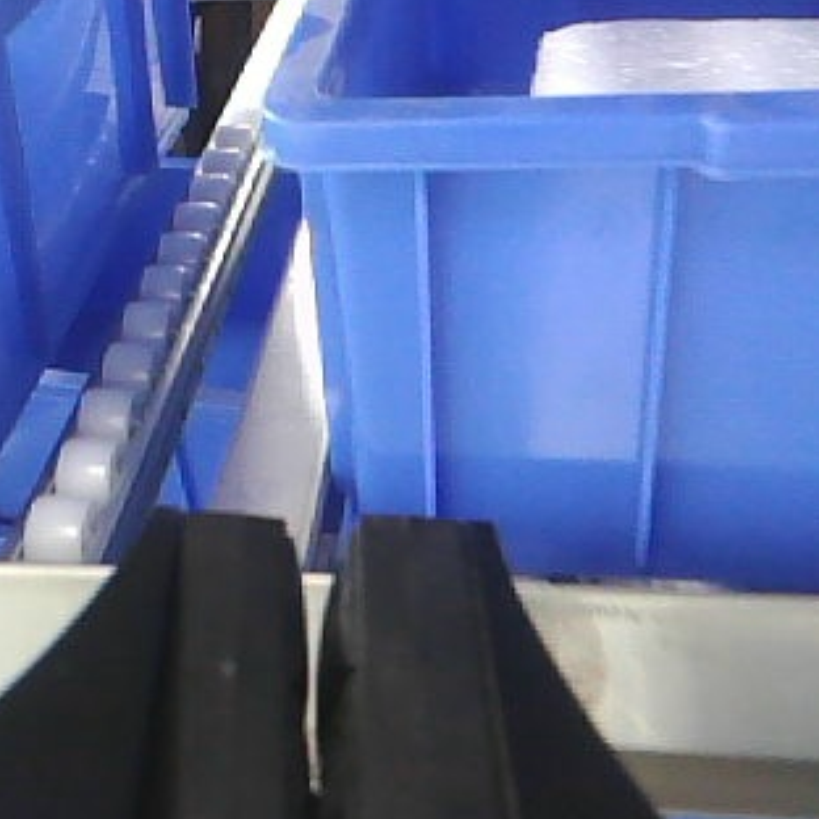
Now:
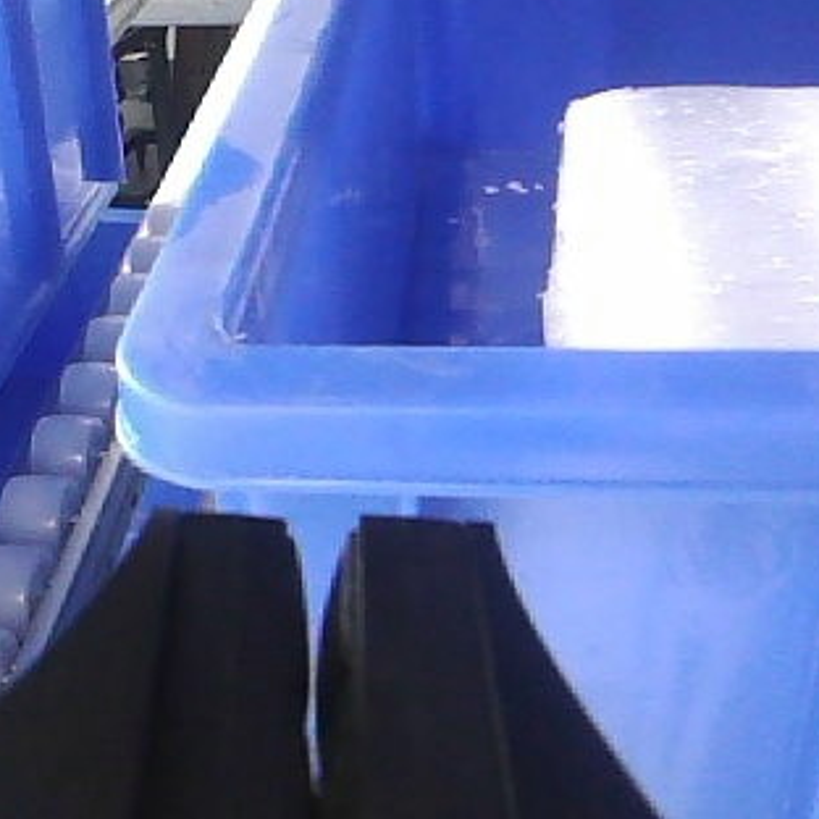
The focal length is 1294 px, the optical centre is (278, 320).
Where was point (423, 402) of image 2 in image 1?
[427, 117]
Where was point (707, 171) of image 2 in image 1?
[641, 75]
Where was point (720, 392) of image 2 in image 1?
[582, 110]
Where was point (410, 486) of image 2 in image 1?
[423, 165]
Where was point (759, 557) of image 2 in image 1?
[615, 223]
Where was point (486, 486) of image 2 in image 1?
[460, 163]
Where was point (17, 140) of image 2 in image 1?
[124, 63]
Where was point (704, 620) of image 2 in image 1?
[588, 269]
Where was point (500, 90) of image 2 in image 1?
[494, 34]
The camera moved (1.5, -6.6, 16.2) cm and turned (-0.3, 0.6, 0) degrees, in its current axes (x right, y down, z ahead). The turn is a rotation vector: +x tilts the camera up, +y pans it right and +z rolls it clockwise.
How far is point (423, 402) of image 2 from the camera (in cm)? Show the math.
In image 1: (427, 117)
Lens distortion: small
Without the rotation = (427, 117) rotated by (0.3, -0.6, 0) degrees = (413, 110)
Disparity in y = 110 − 402 = -292 px
Pixels from centre = 110 − 320 = -210 px
Depth = (focal length × move down − pixels from centre × move ahead) ÷ disparity = (1294 × (-6.6) − (-210) × 16.2) ÷ (-292) = (-8540.4 − (-3402)) ÷ (-292) = -5138.4 ÷ (-292) = 17.6 cm
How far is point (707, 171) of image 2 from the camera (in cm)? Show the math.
In image 1: (641, 75)
Lens distortion: small
Without the rotation = (641, 75) rotated by (0.3, -0.6, 0) degrees = (627, 69)
Disparity in y = 69 − 171 = -102 px
Pixels from centre = 69 − 320 = -251 px
Depth = (focal length × move down − pixels from centre × move ahead) ÷ disparity = (1294 × (-6.6) − (-251) × 16.2) ÷ (-102) = (-8540.4 − (-4066.2)) ÷ (-102) = -4474.2 ÷ (-102) = 43.9 cm
